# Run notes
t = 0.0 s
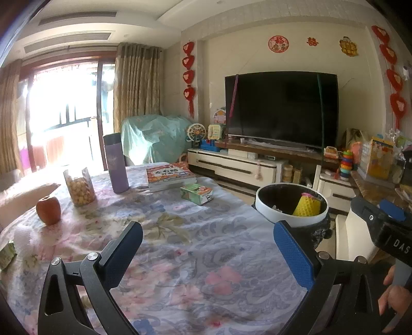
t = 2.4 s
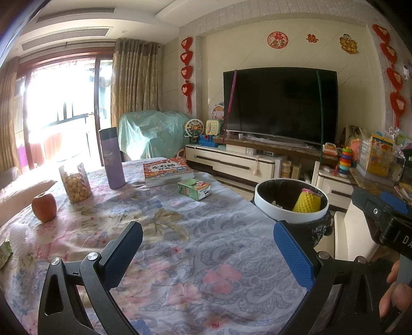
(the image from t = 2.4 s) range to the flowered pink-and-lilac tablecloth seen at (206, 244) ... 0.247 metres
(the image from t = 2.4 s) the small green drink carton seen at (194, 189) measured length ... 0.092 metres
